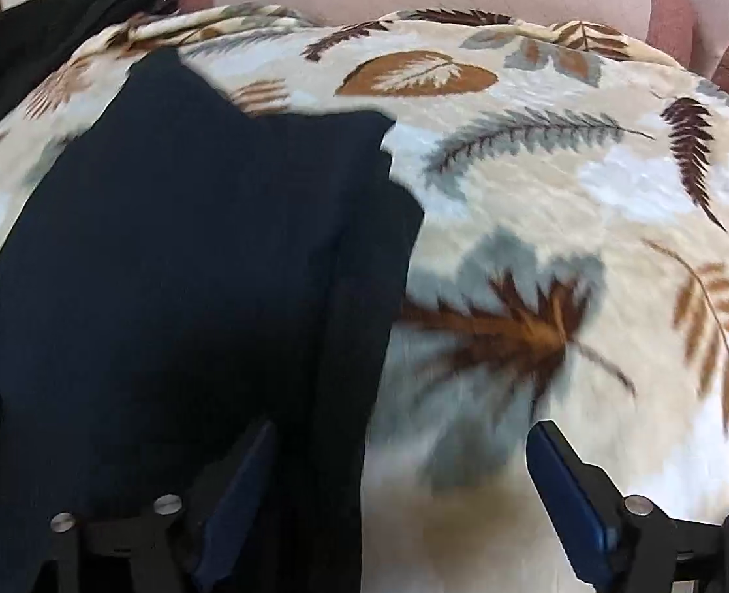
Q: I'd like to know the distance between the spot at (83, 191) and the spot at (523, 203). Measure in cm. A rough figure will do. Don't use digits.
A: twenty-five centimetres
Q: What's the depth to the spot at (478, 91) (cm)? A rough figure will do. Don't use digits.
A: thirty-two centimetres
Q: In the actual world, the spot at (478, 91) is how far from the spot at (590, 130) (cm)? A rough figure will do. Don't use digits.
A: eleven centimetres
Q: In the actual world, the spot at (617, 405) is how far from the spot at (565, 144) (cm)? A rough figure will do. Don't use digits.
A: twenty-one centimetres
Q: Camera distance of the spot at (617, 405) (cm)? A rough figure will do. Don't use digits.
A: fifteen centimetres
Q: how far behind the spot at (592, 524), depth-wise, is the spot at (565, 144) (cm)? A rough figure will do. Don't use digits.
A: twenty-one centimetres
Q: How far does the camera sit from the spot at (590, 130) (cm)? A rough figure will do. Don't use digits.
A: twenty-nine centimetres
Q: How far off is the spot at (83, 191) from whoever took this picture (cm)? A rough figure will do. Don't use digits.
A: sixteen centimetres
